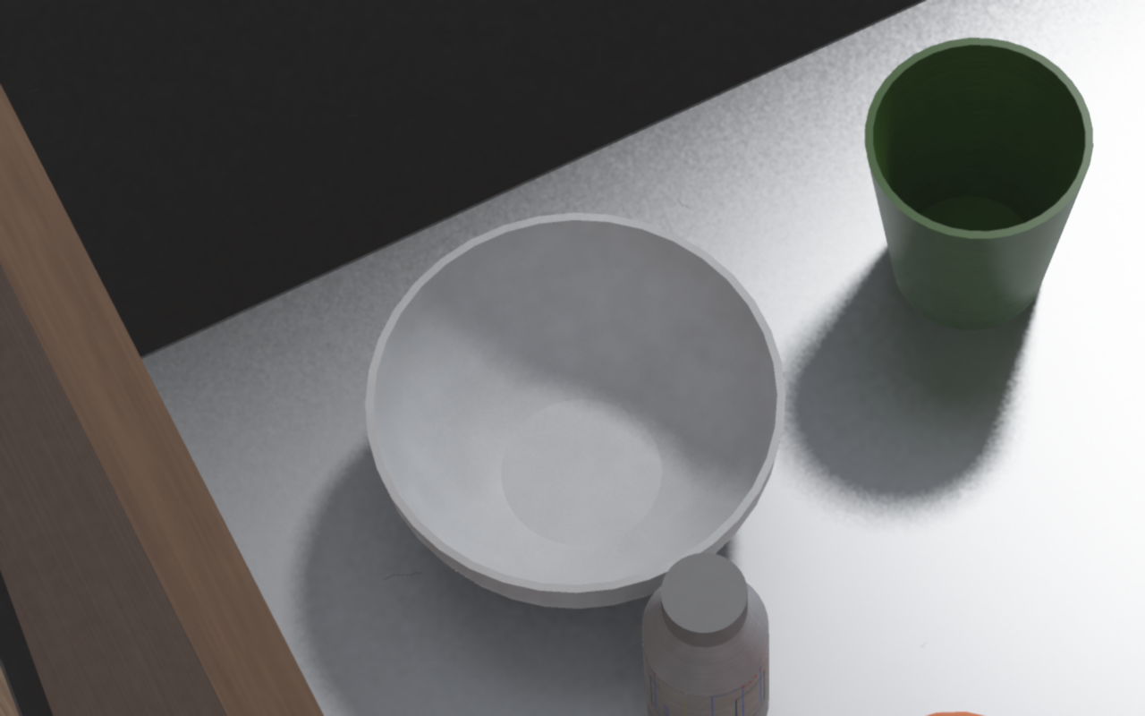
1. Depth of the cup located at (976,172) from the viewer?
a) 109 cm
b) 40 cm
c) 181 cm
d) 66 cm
c) 181 cm
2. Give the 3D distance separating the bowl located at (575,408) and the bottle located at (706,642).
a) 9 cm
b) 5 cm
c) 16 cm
c) 16 cm
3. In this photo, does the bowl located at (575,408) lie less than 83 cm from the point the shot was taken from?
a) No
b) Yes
a) No
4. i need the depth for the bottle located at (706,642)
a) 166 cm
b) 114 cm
a) 166 cm
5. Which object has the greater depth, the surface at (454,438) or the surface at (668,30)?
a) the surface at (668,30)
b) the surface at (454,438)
a) the surface at (668,30)
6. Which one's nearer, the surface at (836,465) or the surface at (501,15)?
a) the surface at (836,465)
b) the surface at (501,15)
a) the surface at (836,465)
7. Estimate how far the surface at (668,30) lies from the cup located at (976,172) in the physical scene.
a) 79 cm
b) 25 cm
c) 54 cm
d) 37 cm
d) 37 cm
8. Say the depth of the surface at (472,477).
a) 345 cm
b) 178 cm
b) 178 cm
